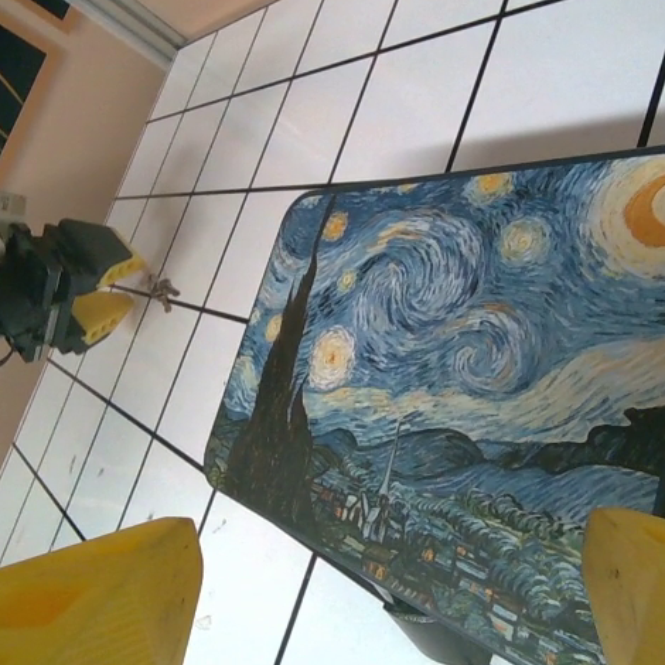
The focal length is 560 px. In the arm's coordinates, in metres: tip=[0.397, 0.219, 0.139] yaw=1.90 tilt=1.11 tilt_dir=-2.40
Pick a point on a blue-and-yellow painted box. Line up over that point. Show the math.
Blue-and-yellow painted box: at (490, 388)
Where the gripper would land: (530, 566)
Error right in the picture ≈ -0.003 m
Error up in the picture ≈ 0.046 m
Picture right, in the arm's axes = (cos(yaw), sin(yaw)) = (cos(1.90), sin(1.90)) = (-0.323, 0.946)
Picture up, in the arm's axes = (-sin(yaw), cos(yaw)) = (-0.946, -0.323)
Move = error right × picture right + error up × picture up = -0.003 × (-0.323, 0.946) + 0.046 × (-0.946, -0.323) = (-0.043, -0.018) m
Target = tip + move = (0.397, 0.219) + (-0.043, -0.018) = (0.354, 0.201) m
Distance to move = √((-0.043)² + (-0.018)²) = 0.047 m
Lined up already (within 0.02 m)? 0.047 ≥ 0.02, so no
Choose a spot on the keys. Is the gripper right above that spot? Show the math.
Keys: at (160, 287)
Where the gripper would land: (530, 566)
Error right in the picture ≈ -0.343 m
Error up in the picture ≈ 0.260 m
Picture right, in the arm's axes = (cos(yaw), sin(yaw)) = (cos(1.90), sin(1.90)) = (-0.323, 0.946)
Picture up, in the arm's axes = (-sin(yaw), cos(yaw)) = (-0.946, -0.323)
Move = error right × picture right + error up × picture up = -0.343 × (-0.323, 0.946) + 0.260 × (-0.946, -0.323) = (-0.135, -0.408) m
Target = tip + move = (0.397, 0.219) + (-0.135, -0.408) = (0.262, -0.189) m
Distance to move = √((-0.135)² + (-0.408)²) = 0.430 m
Lined up (within 0.02 m)? 0.430 ≥ 0.02, so no
